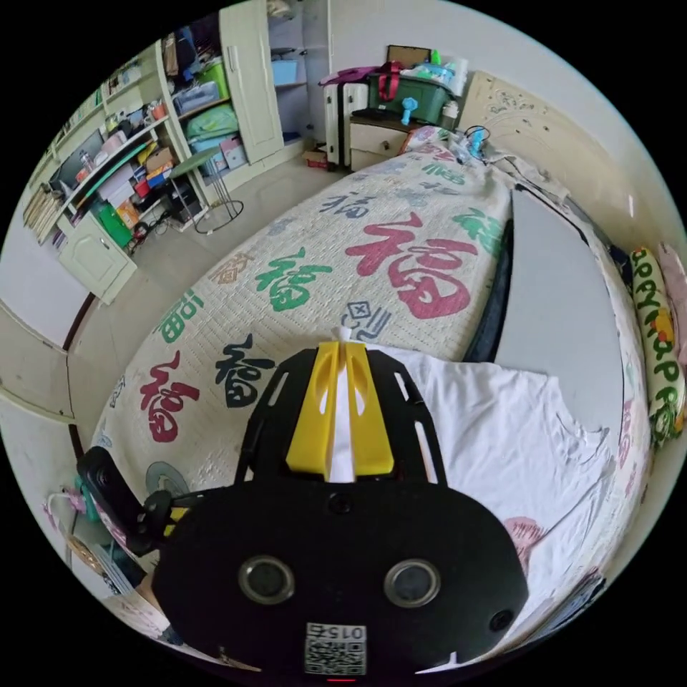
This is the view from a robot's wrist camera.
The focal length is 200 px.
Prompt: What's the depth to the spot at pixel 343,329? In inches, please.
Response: around 12.6 in

